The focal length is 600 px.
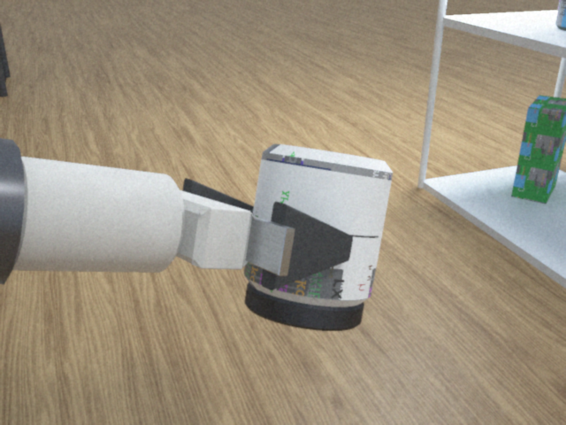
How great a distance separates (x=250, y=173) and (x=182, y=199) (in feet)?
2.811

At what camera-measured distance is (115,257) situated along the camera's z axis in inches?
11.09

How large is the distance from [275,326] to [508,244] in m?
0.397

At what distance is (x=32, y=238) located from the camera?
0.836 feet

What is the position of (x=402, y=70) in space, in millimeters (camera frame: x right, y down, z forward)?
(387, -458, 1947)

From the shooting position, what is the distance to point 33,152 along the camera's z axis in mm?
1245

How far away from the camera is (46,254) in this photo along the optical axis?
0.861 ft

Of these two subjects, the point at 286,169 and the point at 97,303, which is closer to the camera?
the point at 286,169

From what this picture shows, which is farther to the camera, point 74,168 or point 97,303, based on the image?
point 97,303

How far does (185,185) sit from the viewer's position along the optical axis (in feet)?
1.244

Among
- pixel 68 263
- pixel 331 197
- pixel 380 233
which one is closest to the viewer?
pixel 68 263

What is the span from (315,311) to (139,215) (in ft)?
0.397

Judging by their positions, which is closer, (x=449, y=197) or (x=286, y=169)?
(x=286, y=169)

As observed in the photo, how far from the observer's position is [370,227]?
1.155ft

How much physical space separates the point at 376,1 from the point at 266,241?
11.607ft

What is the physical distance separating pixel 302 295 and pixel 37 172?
6.17 inches

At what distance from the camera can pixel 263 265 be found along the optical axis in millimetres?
296

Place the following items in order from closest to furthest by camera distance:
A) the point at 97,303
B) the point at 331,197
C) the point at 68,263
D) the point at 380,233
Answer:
the point at 68,263 → the point at 331,197 → the point at 380,233 → the point at 97,303

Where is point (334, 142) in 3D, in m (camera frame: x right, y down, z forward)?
(0.113, -0.151, 1.314)

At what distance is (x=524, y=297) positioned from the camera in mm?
784

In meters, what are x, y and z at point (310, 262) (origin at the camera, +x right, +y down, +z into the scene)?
(0.015, 0.026, 0.315)

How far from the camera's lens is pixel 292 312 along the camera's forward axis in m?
0.348

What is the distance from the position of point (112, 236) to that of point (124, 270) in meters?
0.027
